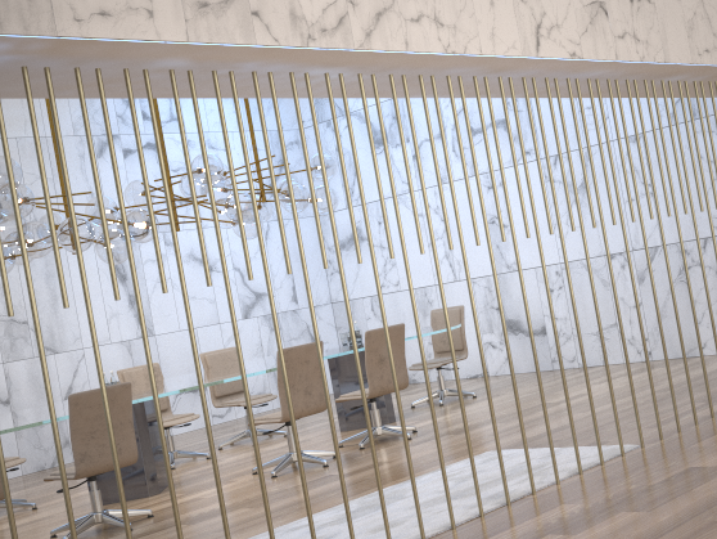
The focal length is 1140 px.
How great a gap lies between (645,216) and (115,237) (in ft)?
20.3

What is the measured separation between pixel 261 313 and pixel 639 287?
518 cm

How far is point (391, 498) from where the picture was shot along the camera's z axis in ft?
23.3

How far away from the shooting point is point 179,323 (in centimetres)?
1435

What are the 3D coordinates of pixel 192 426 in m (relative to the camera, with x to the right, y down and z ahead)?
(-2.07, 1.95, 14.27)

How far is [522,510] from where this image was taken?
6174mm

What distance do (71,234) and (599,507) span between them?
4736mm

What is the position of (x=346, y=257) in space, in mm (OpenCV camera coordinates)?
(-166, -160, 15873)

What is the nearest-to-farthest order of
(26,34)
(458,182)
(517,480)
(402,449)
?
1. (26,34)
2. (517,480)
3. (402,449)
4. (458,182)

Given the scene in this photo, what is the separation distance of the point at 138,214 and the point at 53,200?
4486 millimetres

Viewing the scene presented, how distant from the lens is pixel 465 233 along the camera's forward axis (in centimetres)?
1430

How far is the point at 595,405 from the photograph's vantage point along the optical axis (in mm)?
9787

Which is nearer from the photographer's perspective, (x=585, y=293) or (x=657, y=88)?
(x=657, y=88)

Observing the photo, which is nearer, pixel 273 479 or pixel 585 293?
pixel 273 479

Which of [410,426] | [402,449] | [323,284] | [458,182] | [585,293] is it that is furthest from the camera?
[323,284]

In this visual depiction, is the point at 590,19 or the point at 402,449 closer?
the point at 590,19

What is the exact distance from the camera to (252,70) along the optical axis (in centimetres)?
568

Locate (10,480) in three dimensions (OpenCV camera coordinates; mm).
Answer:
(-3726, 2264, 12388)

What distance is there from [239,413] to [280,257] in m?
2.24

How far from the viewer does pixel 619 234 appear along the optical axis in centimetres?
1271

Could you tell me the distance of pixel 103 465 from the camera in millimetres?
7879

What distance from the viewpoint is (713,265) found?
11942mm

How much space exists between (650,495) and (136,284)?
2.92 m
